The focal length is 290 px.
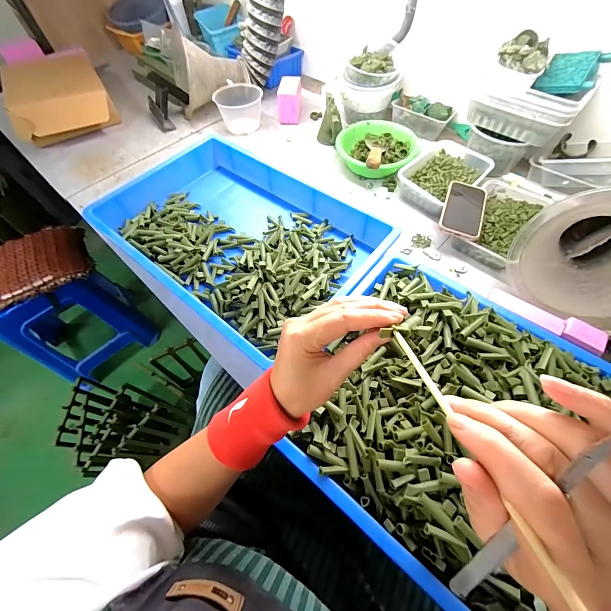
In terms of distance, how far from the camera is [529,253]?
525 mm

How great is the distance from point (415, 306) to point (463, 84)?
751 mm

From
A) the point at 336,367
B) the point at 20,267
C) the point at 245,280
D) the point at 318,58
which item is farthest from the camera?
the point at 318,58

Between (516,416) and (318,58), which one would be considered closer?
(516,416)

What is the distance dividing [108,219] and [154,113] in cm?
51.5

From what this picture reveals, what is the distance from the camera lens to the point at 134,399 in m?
1.183

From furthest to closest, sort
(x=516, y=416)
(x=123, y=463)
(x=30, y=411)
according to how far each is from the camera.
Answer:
(x=30, y=411), (x=123, y=463), (x=516, y=416)

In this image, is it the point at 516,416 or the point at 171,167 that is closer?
the point at 516,416

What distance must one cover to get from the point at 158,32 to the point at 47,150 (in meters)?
0.623

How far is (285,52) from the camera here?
102.3 centimetres

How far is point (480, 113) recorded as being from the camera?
2.224 ft

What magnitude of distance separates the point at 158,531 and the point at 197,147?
0.776 metres

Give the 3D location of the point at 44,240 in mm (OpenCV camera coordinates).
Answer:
(-890, -222, 978)

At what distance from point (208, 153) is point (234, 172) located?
0.259 ft

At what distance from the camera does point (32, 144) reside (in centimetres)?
81.6

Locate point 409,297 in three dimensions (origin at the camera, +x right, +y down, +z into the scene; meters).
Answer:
(0.166, -0.013, 0.457)

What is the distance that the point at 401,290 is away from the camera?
1.574ft

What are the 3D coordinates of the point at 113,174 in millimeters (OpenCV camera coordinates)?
(-532, -362, 794)

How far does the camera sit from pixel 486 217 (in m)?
0.630

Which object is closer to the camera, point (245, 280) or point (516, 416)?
point (516, 416)

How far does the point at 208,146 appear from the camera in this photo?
0.742 m

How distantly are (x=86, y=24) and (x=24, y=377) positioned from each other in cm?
153.0

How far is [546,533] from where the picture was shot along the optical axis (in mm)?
114
